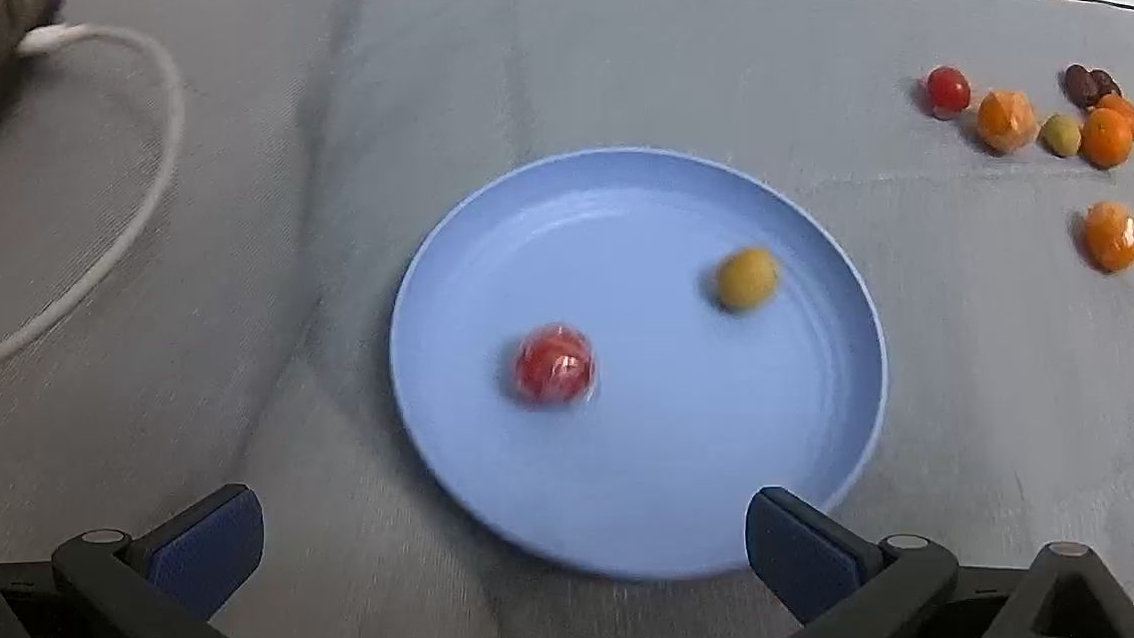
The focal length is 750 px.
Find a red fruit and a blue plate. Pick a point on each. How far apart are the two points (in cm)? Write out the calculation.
Red fruit: pixel (556, 368), depth ≈ 28.0 cm
Blue plate: pixel (707, 409), depth ≈ 29.2 cm
Gap in the image plane ≈ 6.4 cm
Depth gap = 29.2 - 28.0 = 1.2 cm
Distance = √(gap in the image plane² + depth gap²) = √(6.4² + 1.2²) = 6.5 cm
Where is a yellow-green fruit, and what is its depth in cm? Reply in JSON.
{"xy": [745, 278], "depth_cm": 30.9}
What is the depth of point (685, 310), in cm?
31.7
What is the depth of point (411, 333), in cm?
29.7
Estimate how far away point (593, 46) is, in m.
0.435
